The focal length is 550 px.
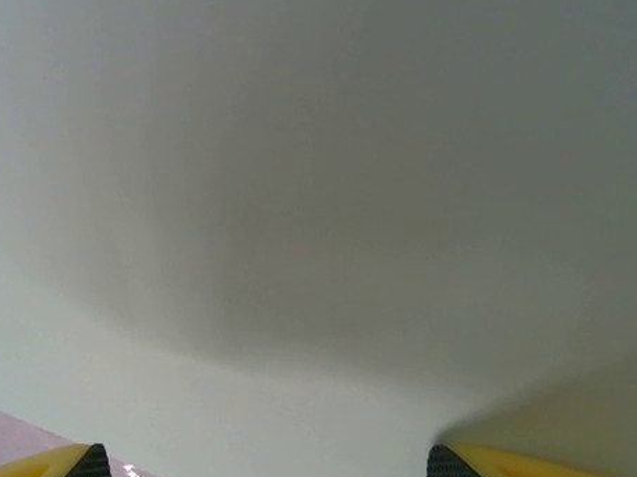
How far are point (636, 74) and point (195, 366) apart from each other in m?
0.08

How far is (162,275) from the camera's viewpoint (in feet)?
0.32

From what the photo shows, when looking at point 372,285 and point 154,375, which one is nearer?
point 372,285

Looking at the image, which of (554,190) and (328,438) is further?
(328,438)

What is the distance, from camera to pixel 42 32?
0.282 feet

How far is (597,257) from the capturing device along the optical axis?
0.07 meters

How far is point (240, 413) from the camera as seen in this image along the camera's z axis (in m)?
0.11

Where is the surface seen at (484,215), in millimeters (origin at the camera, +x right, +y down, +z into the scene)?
(21, -3, 73)

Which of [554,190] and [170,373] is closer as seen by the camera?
[554,190]

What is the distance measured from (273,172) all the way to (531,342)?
43mm

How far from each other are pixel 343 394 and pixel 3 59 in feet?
0.27

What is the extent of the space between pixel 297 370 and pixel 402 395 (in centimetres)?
1.9

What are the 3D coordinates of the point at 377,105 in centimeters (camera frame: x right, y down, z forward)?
(0.7, -1.7, 7.2)

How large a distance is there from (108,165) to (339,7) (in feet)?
0.16

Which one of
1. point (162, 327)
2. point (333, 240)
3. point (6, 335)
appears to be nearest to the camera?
point (333, 240)

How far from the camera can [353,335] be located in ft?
0.29

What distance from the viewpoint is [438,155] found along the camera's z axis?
7.2 cm

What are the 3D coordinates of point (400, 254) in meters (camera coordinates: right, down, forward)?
(0.012, 0.002, 0.080)

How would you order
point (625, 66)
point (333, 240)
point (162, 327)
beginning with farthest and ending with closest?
point (162, 327), point (333, 240), point (625, 66)

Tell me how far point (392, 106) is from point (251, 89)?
20 millimetres

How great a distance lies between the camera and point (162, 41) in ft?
0.26

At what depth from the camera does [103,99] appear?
0.09m

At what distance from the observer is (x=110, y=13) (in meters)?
0.08
